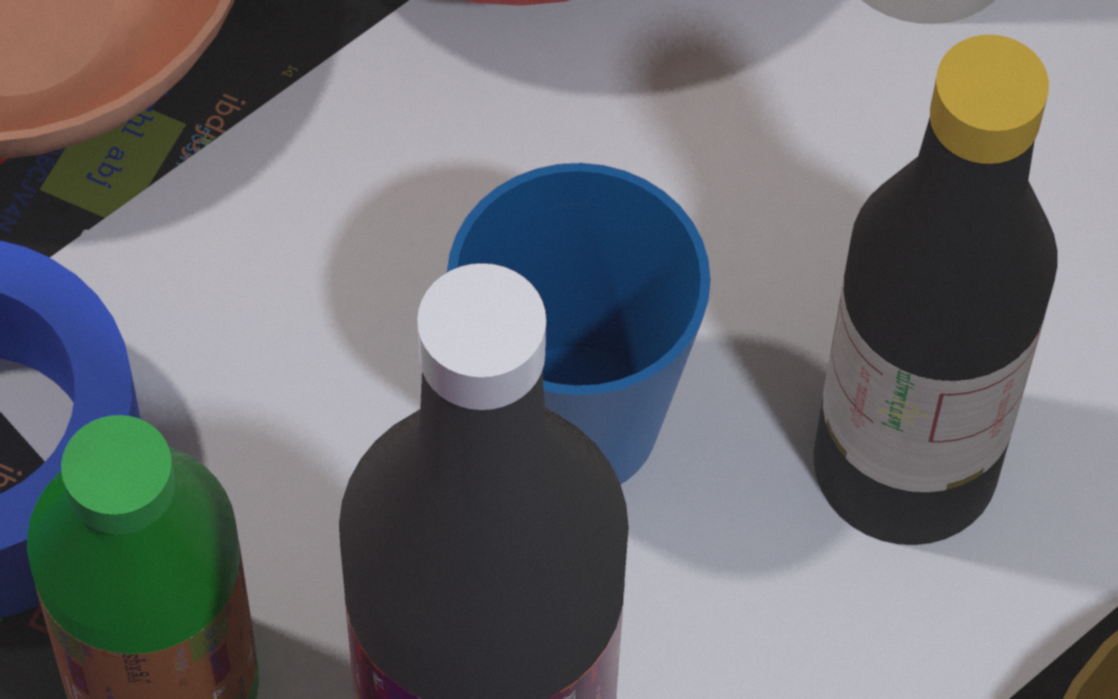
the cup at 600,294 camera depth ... 45.5 in
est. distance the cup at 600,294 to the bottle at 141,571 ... 8.3 in
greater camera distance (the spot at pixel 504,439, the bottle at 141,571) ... the bottle at 141,571
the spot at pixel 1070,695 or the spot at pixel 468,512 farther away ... the spot at pixel 1070,695
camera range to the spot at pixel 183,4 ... 48.2 in
